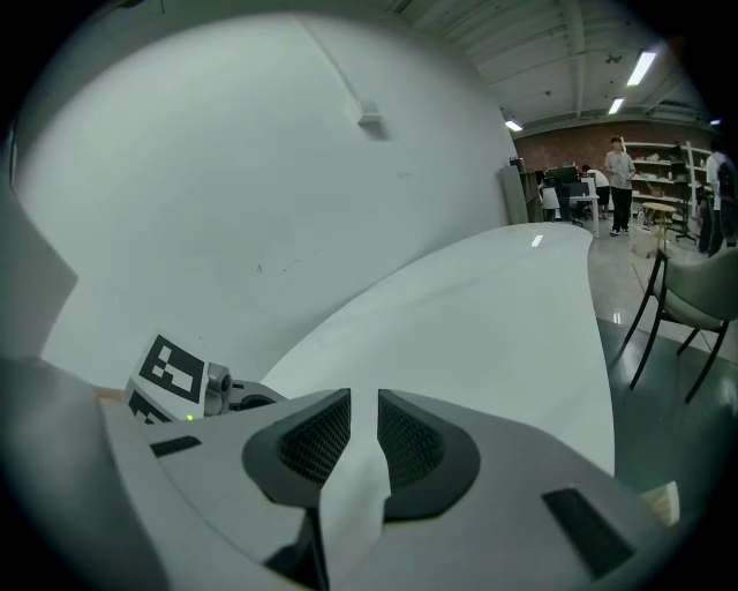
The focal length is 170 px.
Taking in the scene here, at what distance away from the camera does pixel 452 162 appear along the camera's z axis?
670 millimetres

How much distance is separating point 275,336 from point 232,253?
25.0cm

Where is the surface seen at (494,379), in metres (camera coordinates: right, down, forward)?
(0.149, 0.086, 0.166)

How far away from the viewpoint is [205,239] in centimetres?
33.0

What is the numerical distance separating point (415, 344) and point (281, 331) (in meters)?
0.374

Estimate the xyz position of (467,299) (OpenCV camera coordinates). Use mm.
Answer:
(200, -10, 312)

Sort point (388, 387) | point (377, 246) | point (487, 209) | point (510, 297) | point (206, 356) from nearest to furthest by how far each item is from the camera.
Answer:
point (388, 387) → point (510, 297) → point (206, 356) → point (377, 246) → point (487, 209)

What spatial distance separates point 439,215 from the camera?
680 mm

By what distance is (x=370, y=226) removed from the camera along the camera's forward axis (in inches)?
21.29

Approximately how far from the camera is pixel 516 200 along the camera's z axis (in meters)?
0.897

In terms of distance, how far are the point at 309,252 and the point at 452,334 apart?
0.409 metres

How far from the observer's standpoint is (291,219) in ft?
1.394

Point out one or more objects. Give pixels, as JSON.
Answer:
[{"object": "chair", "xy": [697, 289]}]

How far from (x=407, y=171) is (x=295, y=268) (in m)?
0.550

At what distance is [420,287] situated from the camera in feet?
1.416

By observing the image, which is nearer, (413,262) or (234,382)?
(234,382)

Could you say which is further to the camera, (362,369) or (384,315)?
(384,315)

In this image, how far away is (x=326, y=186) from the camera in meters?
0.448
